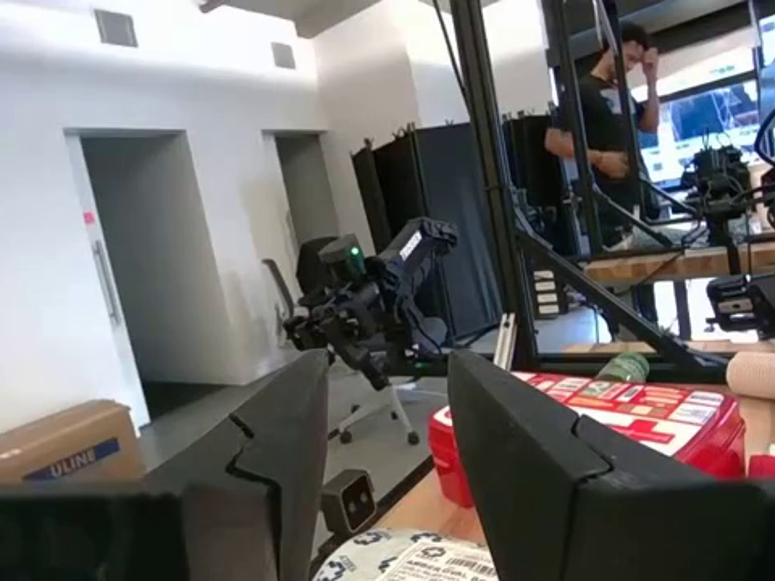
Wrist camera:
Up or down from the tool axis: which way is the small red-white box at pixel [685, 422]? Down.
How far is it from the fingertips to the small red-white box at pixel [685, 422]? 414 millimetres.
